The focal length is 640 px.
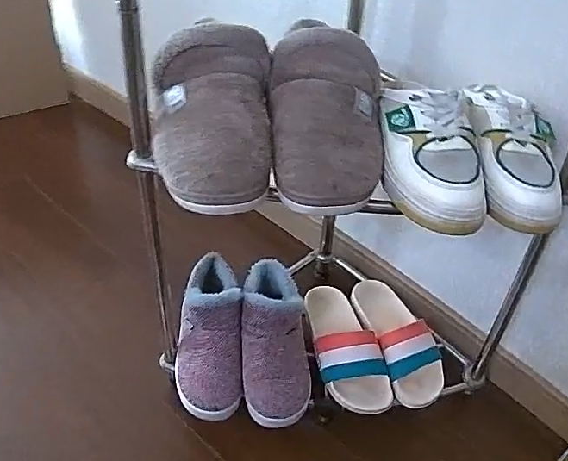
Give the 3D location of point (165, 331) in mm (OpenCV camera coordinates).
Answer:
(-183, 154, 976)

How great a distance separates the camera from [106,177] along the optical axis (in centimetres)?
135.4

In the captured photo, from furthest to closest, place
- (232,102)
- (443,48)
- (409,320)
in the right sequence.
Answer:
(409,320) → (443,48) → (232,102)

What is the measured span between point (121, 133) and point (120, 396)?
0.724 metres

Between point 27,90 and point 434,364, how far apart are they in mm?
1188

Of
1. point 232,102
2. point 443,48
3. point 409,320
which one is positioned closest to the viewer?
point 232,102

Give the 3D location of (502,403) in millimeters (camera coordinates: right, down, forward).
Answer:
(365, 273, 989)

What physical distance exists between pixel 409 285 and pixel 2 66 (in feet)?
3.631

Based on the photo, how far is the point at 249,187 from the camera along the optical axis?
0.615 m

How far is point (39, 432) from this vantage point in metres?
0.900

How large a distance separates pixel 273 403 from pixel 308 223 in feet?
1.358

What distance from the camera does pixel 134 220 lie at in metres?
1.255

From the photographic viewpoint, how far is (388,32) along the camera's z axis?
0.863 metres

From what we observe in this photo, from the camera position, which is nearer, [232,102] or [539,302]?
[232,102]

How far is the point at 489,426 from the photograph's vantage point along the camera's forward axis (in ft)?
3.135

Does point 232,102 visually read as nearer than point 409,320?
Yes

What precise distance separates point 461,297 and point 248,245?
16.40 inches

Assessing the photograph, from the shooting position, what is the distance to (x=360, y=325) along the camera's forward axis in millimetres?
987

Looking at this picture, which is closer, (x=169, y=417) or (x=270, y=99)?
(x=270, y=99)

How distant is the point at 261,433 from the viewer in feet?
3.038

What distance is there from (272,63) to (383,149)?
14.5 cm

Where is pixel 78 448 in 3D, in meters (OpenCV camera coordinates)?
(-0.310, 0.320, 0.888)

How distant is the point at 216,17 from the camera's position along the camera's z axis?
43.52 inches
